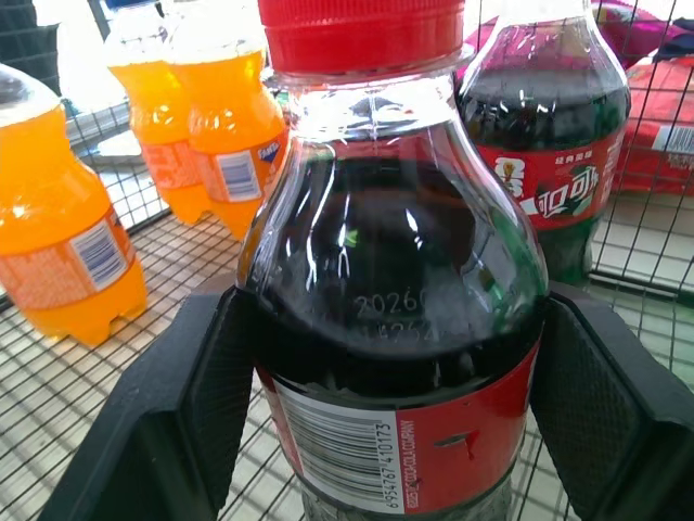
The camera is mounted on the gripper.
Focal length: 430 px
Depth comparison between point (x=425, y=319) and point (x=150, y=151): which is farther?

point (x=150, y=151)

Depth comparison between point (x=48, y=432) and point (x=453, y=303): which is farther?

point (x=48, y=432)

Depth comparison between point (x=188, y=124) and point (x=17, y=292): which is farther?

point (x=188, y=124)

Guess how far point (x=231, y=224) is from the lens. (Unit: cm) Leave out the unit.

29.0

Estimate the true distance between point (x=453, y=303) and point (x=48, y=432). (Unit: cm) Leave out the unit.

21.6

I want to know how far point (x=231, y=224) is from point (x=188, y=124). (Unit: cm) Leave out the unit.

6.9

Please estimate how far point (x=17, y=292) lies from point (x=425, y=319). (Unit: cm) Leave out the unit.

22.5

